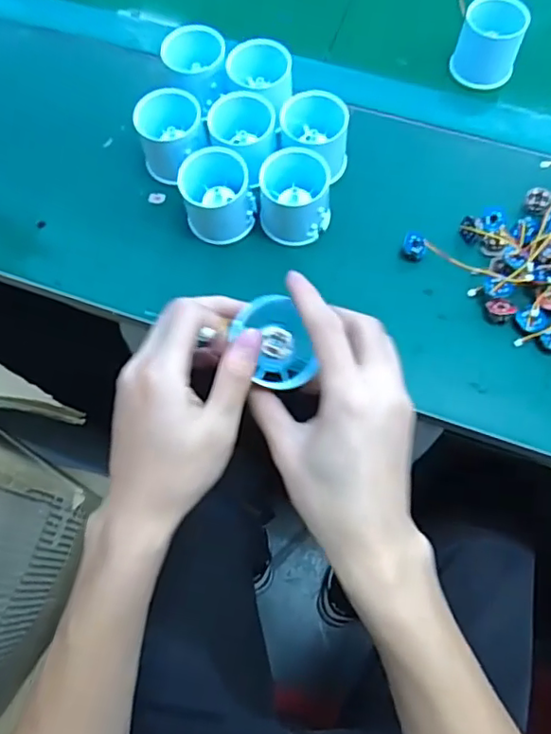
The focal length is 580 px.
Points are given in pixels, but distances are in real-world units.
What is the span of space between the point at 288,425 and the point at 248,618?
0.353 m

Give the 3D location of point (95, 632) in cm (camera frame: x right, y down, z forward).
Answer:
(-9.5, 14.0, 30.3)

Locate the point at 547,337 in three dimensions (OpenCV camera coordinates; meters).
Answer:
(0.196, -0.021, 0.415)

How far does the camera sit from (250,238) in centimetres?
46.6

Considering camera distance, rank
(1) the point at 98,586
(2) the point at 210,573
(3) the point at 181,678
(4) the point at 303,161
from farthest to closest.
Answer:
(2) the point at 210,573
(3) the point at 181,678
(4) the point at 303,161
(1) the point at 98,586

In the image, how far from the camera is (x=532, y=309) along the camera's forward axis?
1.387 ft

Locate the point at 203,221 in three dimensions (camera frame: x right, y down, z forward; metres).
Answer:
(-0.056, -0.113, 0.447)

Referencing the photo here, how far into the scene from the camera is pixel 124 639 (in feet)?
1.033

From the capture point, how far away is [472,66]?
1.695 ft

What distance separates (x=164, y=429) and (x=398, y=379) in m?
0.128

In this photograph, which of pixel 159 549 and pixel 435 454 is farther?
pixel 435 454

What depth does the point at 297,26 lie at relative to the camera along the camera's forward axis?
1306 millimetres

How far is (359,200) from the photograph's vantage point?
0.477 meters

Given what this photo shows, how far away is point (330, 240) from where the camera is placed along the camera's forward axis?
1.517 ft

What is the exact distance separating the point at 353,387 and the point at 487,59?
0.387 m

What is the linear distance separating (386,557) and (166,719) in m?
0.295

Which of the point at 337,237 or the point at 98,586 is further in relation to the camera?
the point at 337,237

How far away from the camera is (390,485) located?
0.990 ft

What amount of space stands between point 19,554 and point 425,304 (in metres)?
0.358

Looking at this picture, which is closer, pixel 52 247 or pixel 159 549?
pixel 159 549

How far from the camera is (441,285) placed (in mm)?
443

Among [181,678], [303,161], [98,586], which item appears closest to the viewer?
[98,586]

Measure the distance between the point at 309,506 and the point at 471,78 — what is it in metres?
0.433
